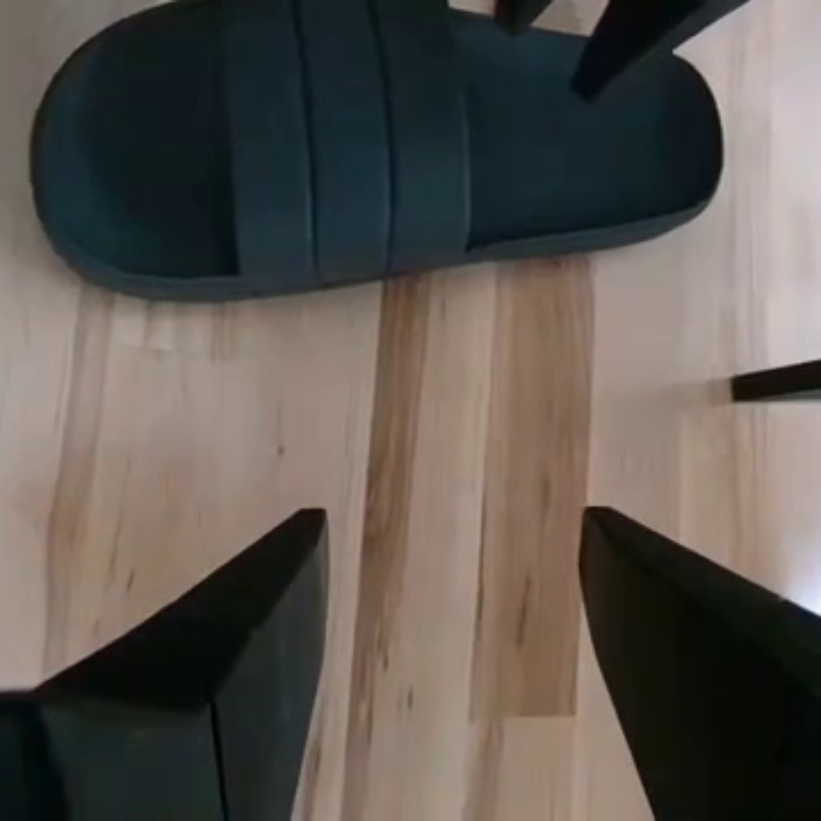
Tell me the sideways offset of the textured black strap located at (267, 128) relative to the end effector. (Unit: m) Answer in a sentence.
The lateral offset of the textured black strap located at (267, 128) from the gripper fingertips is 0.047 meters left.

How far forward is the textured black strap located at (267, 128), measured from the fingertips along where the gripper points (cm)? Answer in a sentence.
The textured black strap located at (267, 128) lies ahead of the gripper tips, along the gripper axis, by 12.7 centimeters.

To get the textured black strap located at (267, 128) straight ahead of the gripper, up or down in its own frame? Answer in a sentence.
For pointing at the textured black strap located at (267, 128), the required vertical shift in the tool frame is up.

